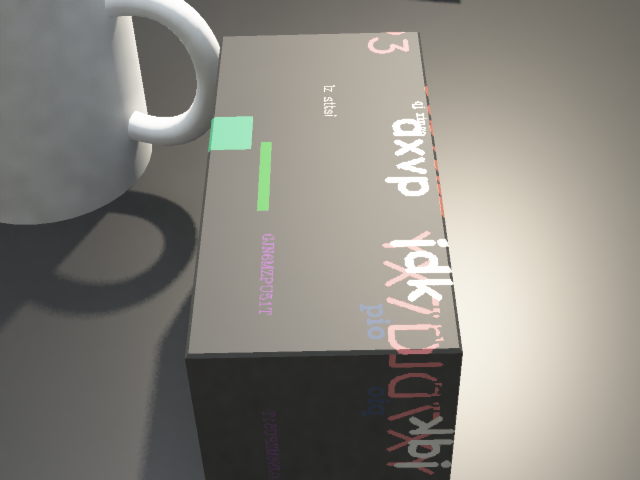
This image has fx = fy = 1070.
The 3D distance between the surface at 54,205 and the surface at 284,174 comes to 124mm.
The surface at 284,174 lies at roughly 279mm from the camera.
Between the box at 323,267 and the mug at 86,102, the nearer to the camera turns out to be the box.
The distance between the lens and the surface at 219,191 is 275mm.
